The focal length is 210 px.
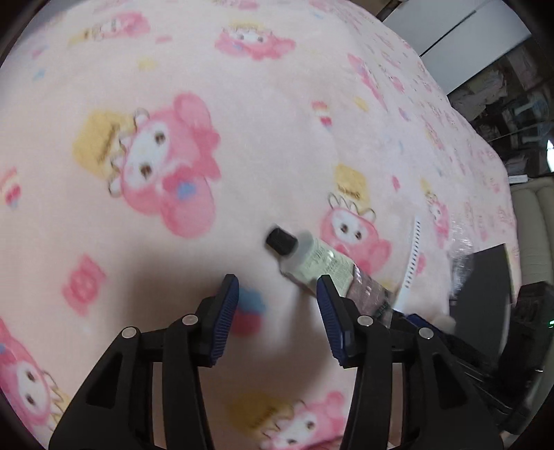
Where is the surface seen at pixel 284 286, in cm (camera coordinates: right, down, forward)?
(0.6, 3.6, 12.5)

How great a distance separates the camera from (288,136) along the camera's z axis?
0.147m

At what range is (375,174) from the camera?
183 mm

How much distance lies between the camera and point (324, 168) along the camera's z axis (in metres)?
0.156

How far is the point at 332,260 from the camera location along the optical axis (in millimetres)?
129

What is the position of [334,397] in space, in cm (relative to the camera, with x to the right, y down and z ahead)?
(4.5, 12.9, 11.8)

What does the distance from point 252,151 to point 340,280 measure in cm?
10.1

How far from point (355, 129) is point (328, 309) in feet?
0.548

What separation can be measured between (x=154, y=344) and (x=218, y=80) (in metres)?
0.170

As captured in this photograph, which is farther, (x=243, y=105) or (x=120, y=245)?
(x=243, y=105)

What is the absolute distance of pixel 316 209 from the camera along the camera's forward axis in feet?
0.479

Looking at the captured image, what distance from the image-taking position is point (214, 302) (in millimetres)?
88

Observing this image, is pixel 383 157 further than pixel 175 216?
Yes

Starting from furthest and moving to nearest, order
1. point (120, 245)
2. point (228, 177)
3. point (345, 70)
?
point (345, 70)
point (228, 177)
point (120, 245)

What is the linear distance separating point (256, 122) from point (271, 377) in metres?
0.169

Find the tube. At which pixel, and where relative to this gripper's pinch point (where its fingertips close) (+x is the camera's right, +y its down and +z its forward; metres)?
(311, 263), offset (0.021, -0.013, -0.009)

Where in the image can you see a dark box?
[484,294]

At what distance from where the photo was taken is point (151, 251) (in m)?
0.095

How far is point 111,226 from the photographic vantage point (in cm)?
8.7
